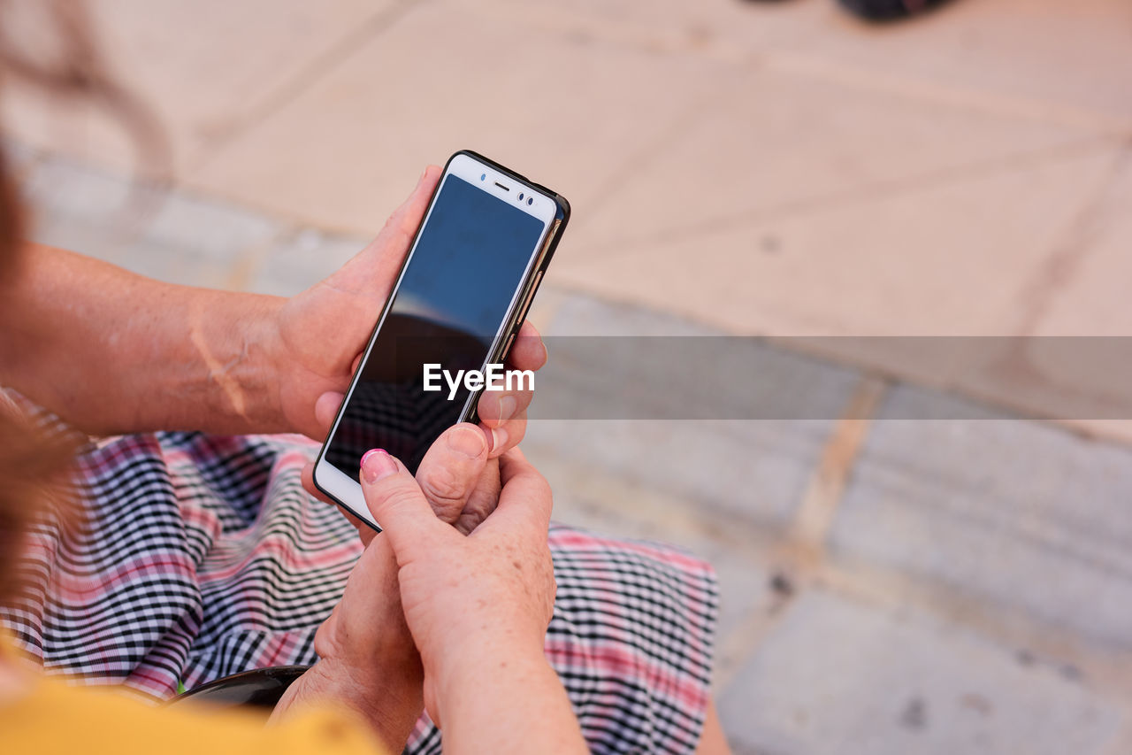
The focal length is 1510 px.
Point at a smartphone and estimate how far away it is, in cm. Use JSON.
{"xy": [443, 318], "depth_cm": 57.3}
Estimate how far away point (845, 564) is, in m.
0.76
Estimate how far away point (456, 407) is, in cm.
56.5
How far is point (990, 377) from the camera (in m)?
0.82
